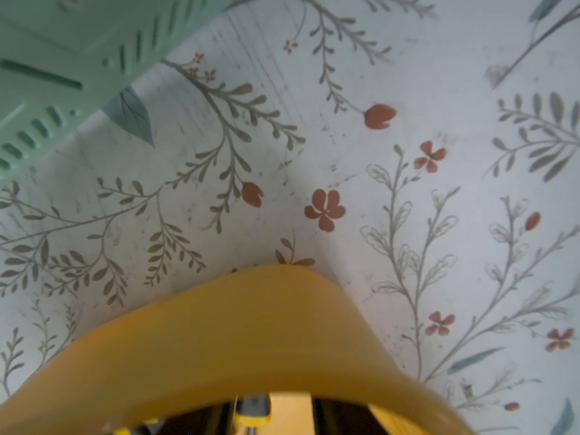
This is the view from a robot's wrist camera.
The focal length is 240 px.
Question: distance from the surface at (24,288) to the surface at (17,366)? No need to be exact.
Answer: Somewhere around 0.04 metres.

Question: Need depth of the surface at (24,288) from the camera. No need to be exact.
Answer: About 0.10 metres.

Question: Estimate the camera's range to the surface at (70,194). No need to be exact.
Answer: About 0.10 metres.

Question: How far is the surface at (70,194) from the surface at (389,283)? No need to be exact.
Answer: They're about 0.14 metres apart.

Question: Any idea how far the surface at (62,57) is from the surface at (246,104)? No need to be exact.
Answer: Roughly 0.05 metres in a straight line.

Question: Could you estimate how far the surface at (17,366) is from the camera? No need to be exact.
Answer: Around 0.11 metres.

Question: Is the surface at (62,57) nearer the camera than the surface at (389,283) is? Reply YES or NO.
Answer: YES.

Question: Give me the range from the camera to the surface at (246,104). No need to be exact.
Answer: I'd estimate 0.09 metres.

